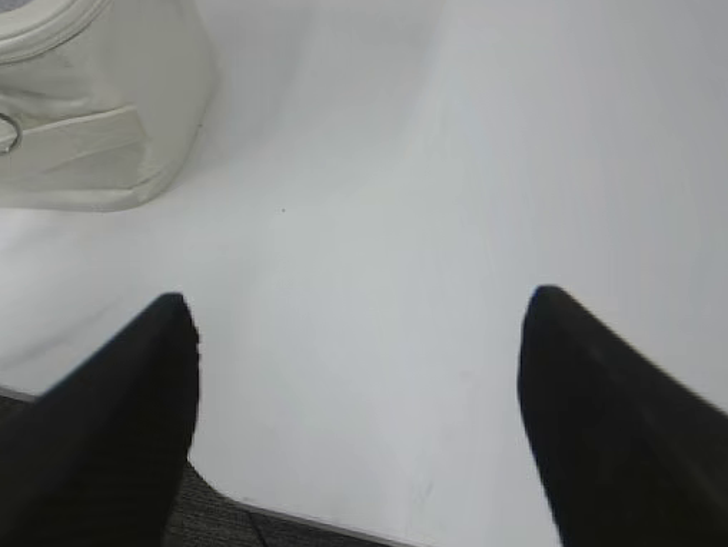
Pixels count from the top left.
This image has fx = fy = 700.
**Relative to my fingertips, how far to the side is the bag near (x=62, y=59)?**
128 mm left

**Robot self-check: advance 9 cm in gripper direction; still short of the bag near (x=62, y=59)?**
yes

